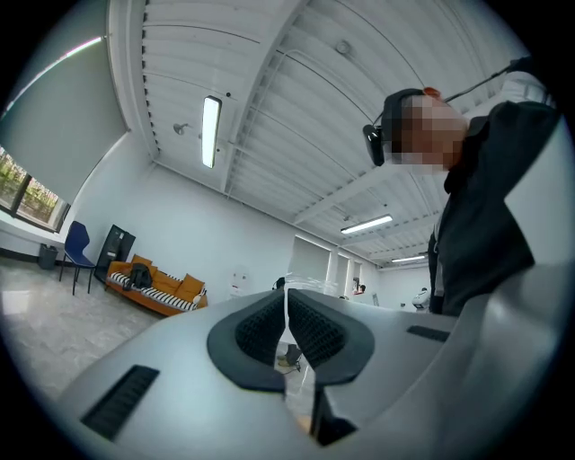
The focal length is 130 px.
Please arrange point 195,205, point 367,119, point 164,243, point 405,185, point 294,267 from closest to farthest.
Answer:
point 367,119, point 405,185, point 164,243, point 195,205, point 294,267

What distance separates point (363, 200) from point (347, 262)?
3.135 m

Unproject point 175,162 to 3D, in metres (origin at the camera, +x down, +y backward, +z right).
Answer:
(-1.545, -2.526, -2.655)

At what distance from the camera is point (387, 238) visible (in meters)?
3.681

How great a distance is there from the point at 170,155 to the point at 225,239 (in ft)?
7.888

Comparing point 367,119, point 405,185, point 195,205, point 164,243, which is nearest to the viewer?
point 367,119

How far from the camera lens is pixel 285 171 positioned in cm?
233.7

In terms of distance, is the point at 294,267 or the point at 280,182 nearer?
the point at 280,182

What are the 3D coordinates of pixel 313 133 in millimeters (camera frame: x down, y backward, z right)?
(-1246, -1586, 353)

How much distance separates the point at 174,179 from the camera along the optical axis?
2.632m

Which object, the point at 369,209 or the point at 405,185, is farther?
the point at 369,209

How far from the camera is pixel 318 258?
13.705ft

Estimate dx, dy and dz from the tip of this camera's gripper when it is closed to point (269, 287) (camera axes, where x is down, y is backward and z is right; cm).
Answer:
(142.8, -297.1, -43.0)

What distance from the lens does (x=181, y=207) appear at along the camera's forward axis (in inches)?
102.44

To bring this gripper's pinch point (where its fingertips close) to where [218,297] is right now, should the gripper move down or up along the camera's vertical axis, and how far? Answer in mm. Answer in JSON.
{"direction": "down", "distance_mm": 1451}

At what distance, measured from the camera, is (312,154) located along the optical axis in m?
1.892

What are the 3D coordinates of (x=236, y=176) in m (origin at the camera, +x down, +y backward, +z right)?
(-1.075, -2.715, -1.069)

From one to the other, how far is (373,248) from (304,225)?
301.0cm

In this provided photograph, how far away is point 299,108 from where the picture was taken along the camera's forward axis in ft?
4.306

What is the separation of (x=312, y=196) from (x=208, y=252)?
8.301 feet

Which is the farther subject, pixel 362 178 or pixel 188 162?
pixel 188 162

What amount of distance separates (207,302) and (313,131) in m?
3.360

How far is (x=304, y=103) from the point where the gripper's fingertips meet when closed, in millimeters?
1879

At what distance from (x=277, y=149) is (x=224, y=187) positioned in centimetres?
156.2

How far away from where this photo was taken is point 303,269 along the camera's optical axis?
3.764m

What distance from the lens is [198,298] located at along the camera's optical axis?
6.793 feet

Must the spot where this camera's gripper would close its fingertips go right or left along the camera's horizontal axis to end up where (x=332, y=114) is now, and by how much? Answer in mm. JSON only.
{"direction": "right", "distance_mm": 539}
